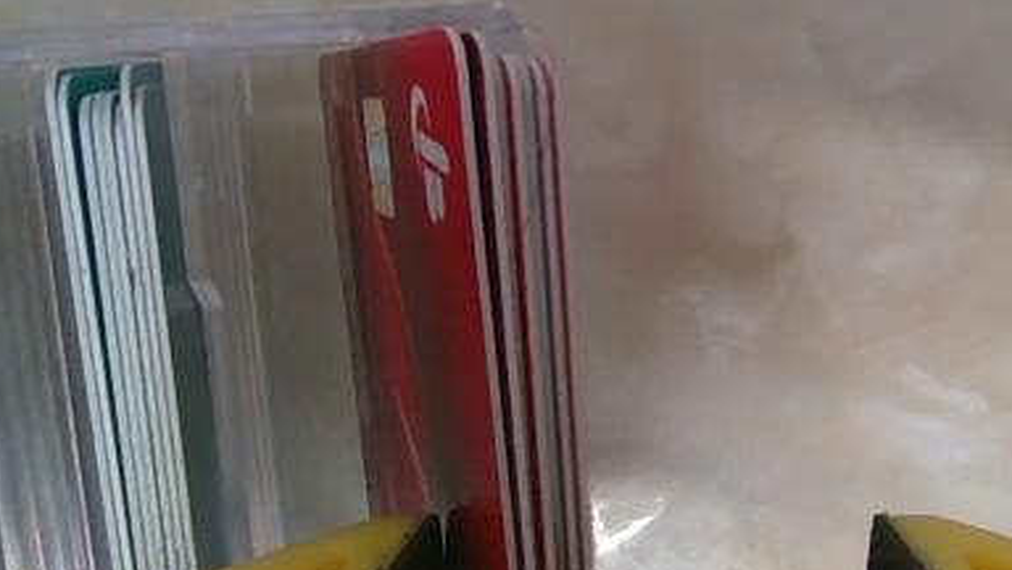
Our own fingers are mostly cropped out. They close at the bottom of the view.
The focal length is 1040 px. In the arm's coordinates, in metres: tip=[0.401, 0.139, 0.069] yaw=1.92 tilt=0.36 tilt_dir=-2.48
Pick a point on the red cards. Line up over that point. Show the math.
Red cards: at (454, 373)
Going straight down, the gripper lands at: (702, 372)
Gap right in the image ≈ -0.018 m
Gap up in the image ≈ 0.018 m
Image right, in the arm's axes = (cos(yaw), sin(yaw)) = (cos(1.92), sin(1.92)) = (-0.342, 0.940)
Image up, in the arm's axes = (-sin(yaw), cos(yaw)) = (-0.940, -0.342)
Move = gap right × image right + gap up × image up = -0.018 × (-0.342, 0.940) + 0.018 × (-0.940, -0.342) = (-0.011, -0.023) m
New position = tip + move = (0.401, 0.139) + (-0.011, -0.023) = (0.390, 0.116) m
Distance to move = √((-0.011)² + (-0.023)²) = 0.025 m
Lined up before moving (within 0.02 m)? 0.025 ≥ 0.02, so no
